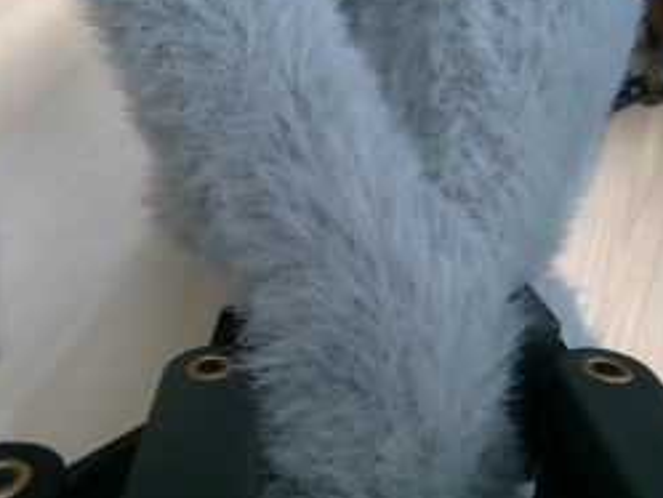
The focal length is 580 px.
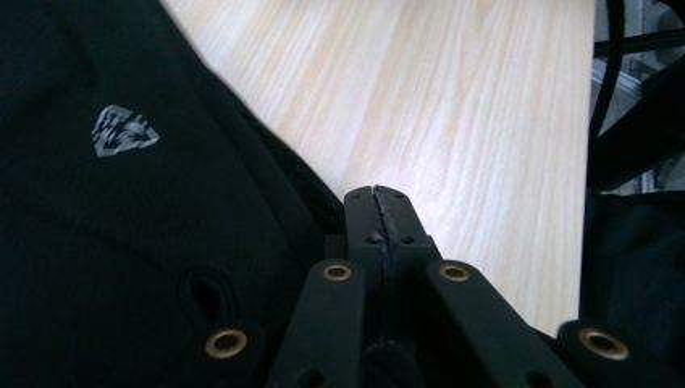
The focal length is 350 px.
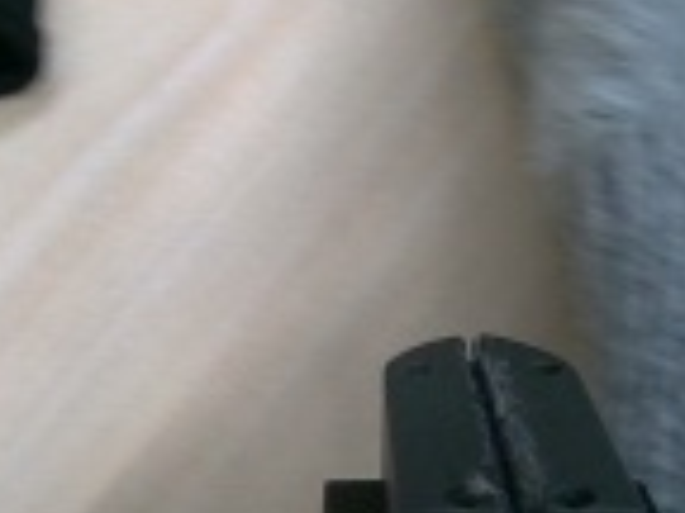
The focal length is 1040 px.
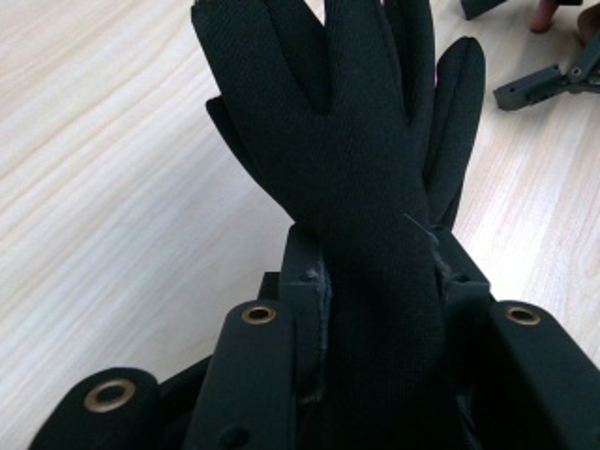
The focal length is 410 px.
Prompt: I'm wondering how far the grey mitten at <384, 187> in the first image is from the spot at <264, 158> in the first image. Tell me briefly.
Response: The distance is about 0.017 m.

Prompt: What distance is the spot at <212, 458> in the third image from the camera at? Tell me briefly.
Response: Depth: 0.143 m.

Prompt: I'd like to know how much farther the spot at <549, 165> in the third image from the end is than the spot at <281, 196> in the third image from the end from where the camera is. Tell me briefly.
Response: Estimated 0.056 m.

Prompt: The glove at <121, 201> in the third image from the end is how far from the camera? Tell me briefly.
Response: Its depth is about 0.092 m.

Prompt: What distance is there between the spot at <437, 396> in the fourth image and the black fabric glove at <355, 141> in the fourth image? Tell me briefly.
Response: Close to 0.052 m.

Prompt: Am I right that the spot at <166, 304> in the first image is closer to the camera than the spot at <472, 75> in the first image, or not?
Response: no

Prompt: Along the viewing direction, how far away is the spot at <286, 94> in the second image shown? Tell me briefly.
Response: 0.138 m.

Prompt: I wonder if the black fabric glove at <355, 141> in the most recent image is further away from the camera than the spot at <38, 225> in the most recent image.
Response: no

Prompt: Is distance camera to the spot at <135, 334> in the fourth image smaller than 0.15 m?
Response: no

